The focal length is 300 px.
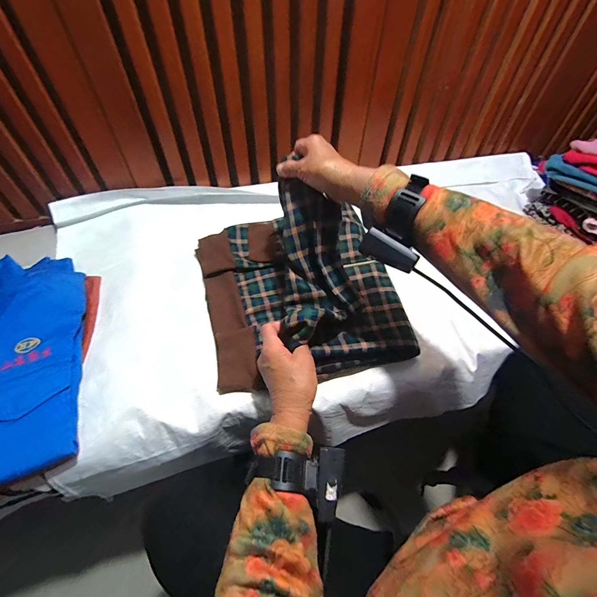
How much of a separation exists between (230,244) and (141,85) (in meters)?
0.290

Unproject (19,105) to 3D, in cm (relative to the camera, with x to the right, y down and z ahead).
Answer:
(-44.7, -30.9, 47.4)

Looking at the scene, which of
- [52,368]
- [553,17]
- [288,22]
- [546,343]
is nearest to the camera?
[546,343]

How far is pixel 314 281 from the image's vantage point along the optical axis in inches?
18.14

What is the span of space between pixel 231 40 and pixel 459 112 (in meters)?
0.508

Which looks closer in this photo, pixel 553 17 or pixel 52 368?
pixel 52 368

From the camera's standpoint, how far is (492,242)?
282 mm

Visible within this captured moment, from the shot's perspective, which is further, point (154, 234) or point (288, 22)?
point (154, 234)

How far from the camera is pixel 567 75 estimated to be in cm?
72.8

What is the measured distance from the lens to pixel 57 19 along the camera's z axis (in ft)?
1.332

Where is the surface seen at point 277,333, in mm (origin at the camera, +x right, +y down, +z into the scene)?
(-29, 48, 408)

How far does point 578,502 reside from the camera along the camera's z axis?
0.218 meters

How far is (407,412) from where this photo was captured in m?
0.505

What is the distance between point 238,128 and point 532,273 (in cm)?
54.5

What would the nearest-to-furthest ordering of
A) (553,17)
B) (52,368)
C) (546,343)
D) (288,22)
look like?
(546,343)
(52,368)
(288,22)
(553,17)

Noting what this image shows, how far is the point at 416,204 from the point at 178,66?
0.453m

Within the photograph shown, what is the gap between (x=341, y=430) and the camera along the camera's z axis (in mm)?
475

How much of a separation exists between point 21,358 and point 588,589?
60.8 cm

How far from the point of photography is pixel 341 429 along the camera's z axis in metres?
0.475

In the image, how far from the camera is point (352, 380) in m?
0.475

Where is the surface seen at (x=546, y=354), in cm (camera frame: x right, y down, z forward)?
(21.6, 4.9, 25.8)

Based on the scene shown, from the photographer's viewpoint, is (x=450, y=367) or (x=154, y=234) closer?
(x=450, y=367)

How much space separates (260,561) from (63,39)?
691mm
